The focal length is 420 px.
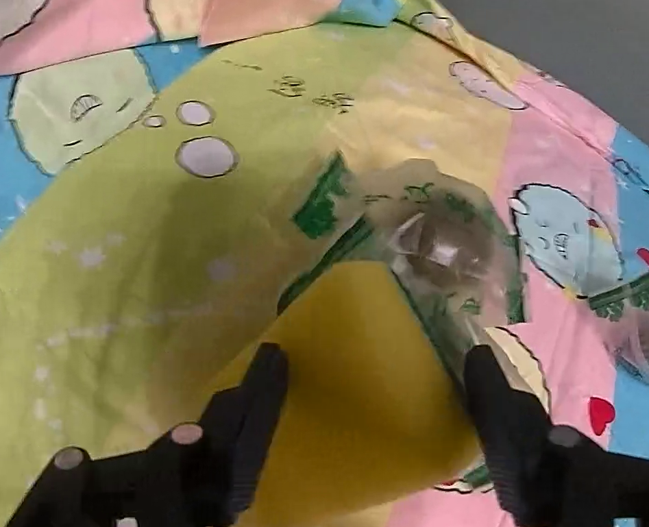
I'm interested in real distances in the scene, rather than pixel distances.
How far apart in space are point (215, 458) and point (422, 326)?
6.1cm

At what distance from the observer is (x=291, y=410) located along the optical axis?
0.110 metres

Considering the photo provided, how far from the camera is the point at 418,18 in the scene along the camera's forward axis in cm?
37.0

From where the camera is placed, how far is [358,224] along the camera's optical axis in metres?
0.175

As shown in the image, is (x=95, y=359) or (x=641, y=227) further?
(x=641, y=227)

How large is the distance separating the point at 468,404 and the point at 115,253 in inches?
6.78

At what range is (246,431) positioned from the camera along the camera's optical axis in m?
0.081

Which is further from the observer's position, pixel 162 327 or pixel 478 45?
pixel 478 45

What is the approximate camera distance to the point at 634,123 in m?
0.360

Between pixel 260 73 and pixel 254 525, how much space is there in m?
0.276

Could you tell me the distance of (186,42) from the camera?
0.292 meters

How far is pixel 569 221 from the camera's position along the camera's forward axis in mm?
274

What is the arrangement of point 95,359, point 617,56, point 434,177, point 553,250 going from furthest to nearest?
point 617,56
point 553,250
point 434,177
point 95,359

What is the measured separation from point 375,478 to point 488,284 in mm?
112

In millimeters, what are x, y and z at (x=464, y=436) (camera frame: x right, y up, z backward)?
(32, -41, -90)

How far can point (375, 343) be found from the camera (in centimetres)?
10.0

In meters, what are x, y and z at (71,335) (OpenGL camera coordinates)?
(-0.116, -0.033, -0.165)

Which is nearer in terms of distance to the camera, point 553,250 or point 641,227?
point 553,250

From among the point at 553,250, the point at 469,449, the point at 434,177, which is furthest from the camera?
the point at 553,250

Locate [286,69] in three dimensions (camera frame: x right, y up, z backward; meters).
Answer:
(-0.032, 0.142, -0.288)

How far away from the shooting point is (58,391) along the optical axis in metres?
0.152

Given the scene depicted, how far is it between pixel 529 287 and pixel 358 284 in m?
0.169

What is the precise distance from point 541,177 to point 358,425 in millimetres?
273
